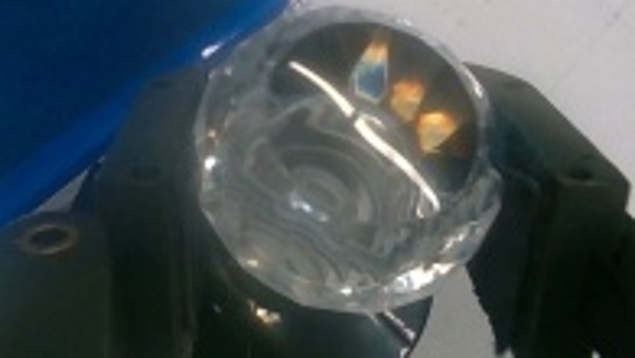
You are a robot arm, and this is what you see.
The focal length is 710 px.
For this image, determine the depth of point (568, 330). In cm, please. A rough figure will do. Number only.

8

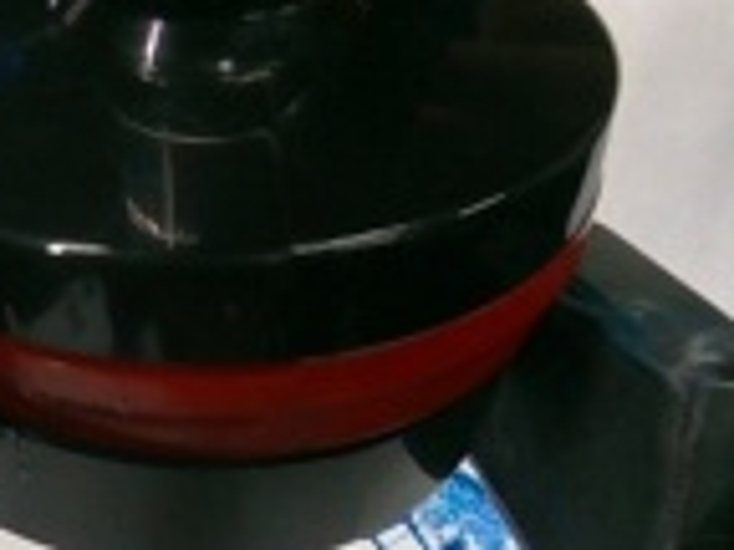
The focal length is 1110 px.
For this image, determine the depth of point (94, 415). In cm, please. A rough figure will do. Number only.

7

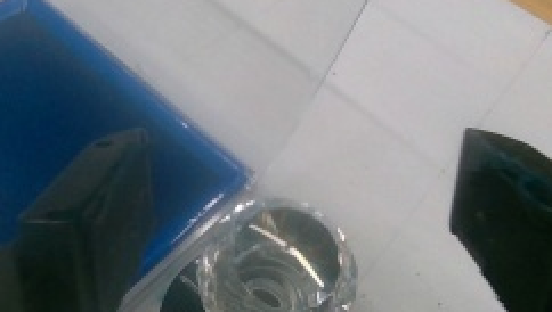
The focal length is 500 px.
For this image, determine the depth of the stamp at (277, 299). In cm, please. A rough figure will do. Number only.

10

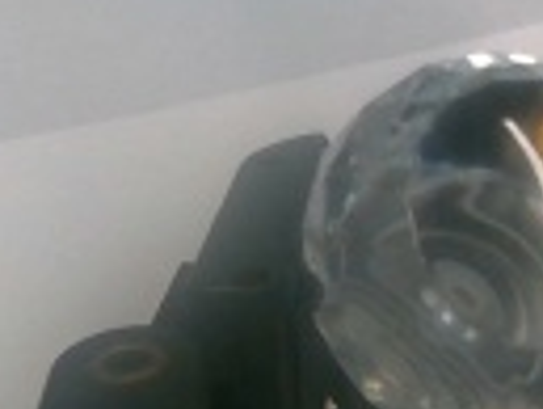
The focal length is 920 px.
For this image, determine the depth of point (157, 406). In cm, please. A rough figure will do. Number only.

7

